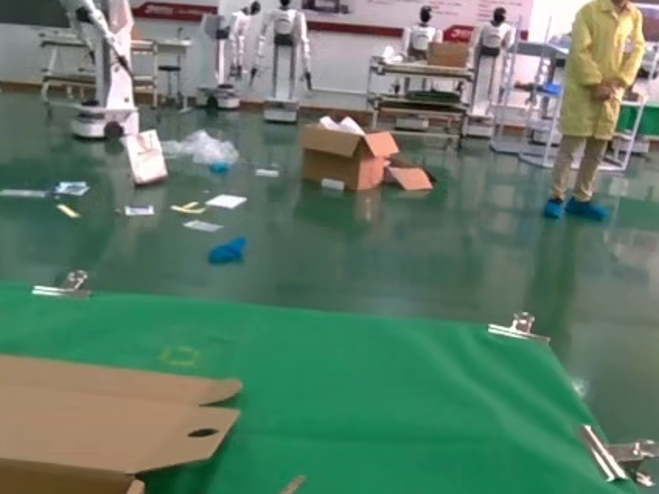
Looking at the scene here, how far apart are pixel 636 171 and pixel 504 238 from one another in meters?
2.776

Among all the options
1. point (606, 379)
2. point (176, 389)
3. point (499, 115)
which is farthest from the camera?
point (499, 115)

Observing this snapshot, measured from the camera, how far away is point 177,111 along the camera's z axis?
21.505 ft

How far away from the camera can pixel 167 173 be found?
4.416 m

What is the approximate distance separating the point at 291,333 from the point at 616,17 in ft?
12.069

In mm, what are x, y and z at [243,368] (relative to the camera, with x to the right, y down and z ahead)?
(-94, 132, 658)

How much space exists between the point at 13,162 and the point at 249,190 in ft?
5.698

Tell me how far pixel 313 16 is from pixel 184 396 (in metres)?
6.336

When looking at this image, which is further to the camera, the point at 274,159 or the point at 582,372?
the point at 274,159

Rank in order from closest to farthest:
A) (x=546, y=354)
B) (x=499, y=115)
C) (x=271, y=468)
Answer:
(x=271, y=468) < (x=546, y=354) < (x=499, y=115)

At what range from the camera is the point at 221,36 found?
6432 millimetres

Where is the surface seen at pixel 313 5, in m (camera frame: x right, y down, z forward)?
(-0.171, -2.513, 6.353)

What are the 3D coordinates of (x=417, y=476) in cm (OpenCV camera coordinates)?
(7.4, 19.5, 51.4)

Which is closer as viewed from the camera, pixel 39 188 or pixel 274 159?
pixel 39 188

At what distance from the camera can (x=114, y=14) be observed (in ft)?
16.671

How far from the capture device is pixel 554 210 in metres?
4.269

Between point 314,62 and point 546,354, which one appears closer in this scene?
point 546,354

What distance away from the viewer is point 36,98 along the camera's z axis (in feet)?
22.223

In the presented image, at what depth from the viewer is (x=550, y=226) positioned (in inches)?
156.70

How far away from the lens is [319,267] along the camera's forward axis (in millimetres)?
3050

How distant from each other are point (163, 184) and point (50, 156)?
43.17 inches

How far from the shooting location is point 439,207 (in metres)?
4.195

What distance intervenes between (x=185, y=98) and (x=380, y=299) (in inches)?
183.76
